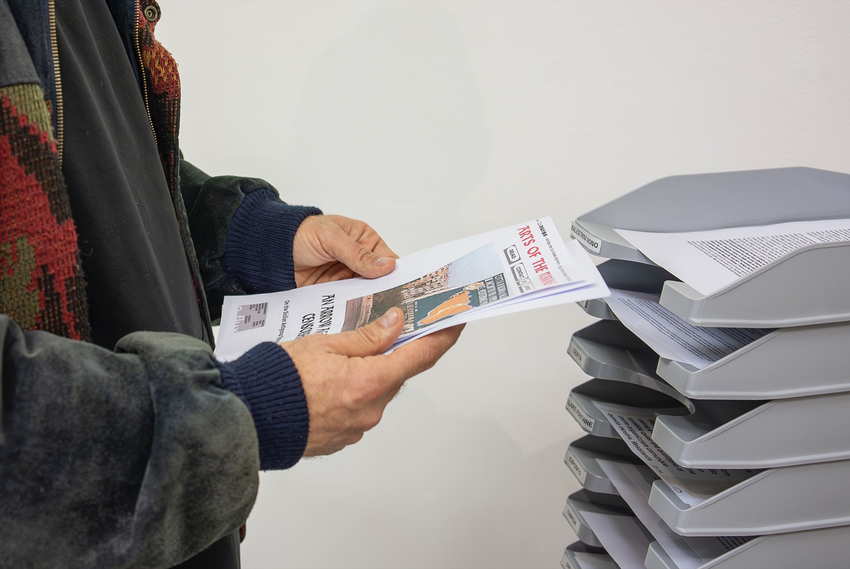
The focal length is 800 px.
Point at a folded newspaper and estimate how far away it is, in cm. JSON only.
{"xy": [422, 292], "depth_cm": 66.0}
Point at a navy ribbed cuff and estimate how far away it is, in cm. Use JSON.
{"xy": [270, 401], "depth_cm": 51.5}
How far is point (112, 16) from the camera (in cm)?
62.8
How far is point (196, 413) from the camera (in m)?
0.465
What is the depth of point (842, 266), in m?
0.554
